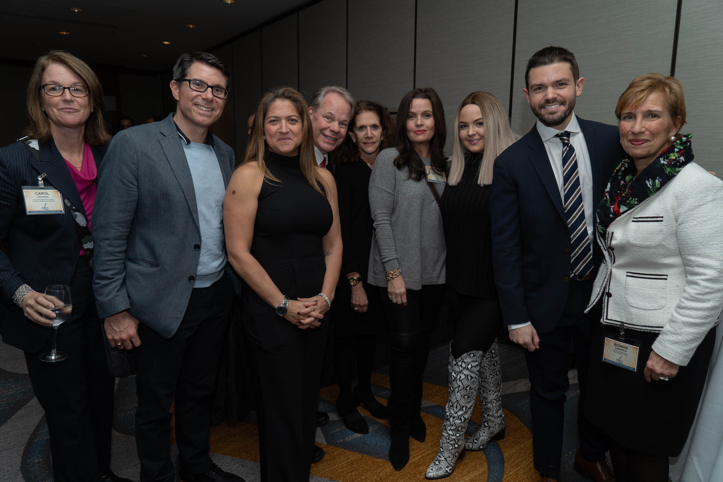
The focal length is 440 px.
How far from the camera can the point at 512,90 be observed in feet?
12.0

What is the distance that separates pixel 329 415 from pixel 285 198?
1.55 m

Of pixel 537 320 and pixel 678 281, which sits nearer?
pixel 678 281

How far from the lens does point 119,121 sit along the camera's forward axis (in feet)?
34.9

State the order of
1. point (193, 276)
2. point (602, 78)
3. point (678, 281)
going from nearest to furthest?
point (678, 281) → point (193, 276) → point (602, 78)

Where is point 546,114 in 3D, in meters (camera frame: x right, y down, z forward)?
(0.74, -0.51, 1.74)

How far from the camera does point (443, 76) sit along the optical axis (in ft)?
14.0

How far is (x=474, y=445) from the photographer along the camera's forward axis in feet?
7.40

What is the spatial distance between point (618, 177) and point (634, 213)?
18 centimetres

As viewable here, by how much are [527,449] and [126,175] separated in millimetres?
2282

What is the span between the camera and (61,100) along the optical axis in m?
1.64

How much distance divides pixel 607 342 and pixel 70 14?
8.63m

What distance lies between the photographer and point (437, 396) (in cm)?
283

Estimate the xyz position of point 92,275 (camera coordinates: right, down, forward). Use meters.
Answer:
(-1.05, 0.14, 1.70)

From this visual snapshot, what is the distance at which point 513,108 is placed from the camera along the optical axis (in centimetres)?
368

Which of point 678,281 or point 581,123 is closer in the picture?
point 678,281

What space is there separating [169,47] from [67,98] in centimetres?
891

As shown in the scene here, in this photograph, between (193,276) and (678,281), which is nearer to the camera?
(678,281)

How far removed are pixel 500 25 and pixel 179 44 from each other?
7532mm

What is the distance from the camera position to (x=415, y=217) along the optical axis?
2078 millimetres

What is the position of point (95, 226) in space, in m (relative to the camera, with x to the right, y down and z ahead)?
(-0.95, -0.05, 1.56)

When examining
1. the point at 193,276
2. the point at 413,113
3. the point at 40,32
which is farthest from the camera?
the point at 40,32

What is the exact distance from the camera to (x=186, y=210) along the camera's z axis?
1630 mm
